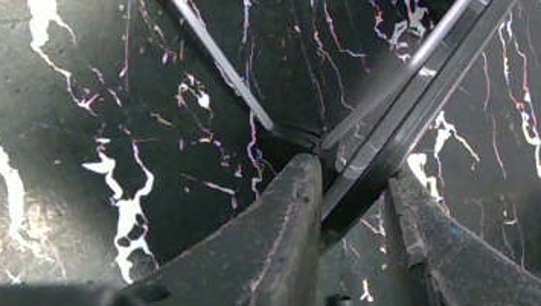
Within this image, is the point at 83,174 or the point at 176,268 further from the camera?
the point at 83,174

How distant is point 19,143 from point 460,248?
0.224m

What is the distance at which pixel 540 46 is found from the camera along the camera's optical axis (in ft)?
1.659

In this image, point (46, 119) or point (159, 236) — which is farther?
point (159, 236)

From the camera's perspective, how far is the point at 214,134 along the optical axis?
1.080 feet

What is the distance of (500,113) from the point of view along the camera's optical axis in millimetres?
478

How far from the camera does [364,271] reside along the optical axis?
0.404m

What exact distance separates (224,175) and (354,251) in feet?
0.345

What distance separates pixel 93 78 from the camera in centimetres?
29.0

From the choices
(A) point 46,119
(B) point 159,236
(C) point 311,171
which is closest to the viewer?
(C) point 311,171

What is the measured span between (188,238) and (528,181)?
1.002ft

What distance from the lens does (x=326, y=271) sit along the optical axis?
1.261ft

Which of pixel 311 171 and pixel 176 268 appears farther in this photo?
pixel 311 171

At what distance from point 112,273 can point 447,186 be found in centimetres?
23.8

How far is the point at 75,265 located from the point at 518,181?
0.345 m

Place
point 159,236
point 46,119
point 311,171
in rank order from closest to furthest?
point 311,171
point 46,119
point 159,236

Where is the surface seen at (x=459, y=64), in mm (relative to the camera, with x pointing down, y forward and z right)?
(-20, 145, 43)

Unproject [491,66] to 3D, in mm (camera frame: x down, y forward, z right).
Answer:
(-64, 467, 164)

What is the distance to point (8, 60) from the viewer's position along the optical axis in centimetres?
26.9

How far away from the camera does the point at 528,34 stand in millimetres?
494

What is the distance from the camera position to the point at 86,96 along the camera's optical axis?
0.949 feet

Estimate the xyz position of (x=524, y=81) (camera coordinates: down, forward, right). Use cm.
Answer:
(-5.6, 49.7, 20.1)
